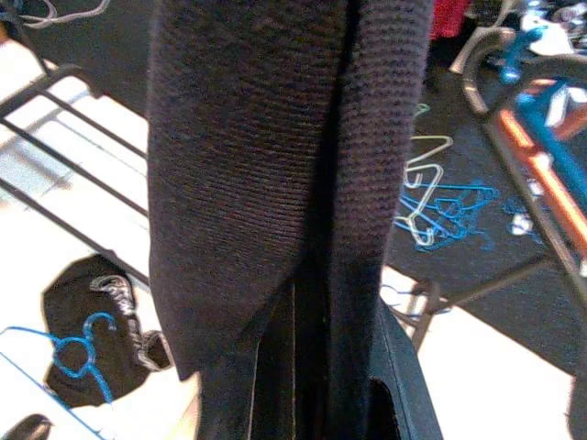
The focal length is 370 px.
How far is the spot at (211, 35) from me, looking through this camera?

6.3 cm

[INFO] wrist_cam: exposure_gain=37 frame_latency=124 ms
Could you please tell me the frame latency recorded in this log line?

It is 124 ms.

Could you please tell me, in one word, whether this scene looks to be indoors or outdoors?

Indoors

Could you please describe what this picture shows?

A dark ribbed piece of fabric hangs close to the camera, with metal rails on either side and blue and pale hangers lying on a dark floor behind it.

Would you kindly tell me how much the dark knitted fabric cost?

I can't tell from a photo.

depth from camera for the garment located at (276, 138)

6.9 cm

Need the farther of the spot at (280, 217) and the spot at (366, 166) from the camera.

The spot at (280, 217)

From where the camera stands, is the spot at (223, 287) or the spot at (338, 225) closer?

The spot at (338, 225)

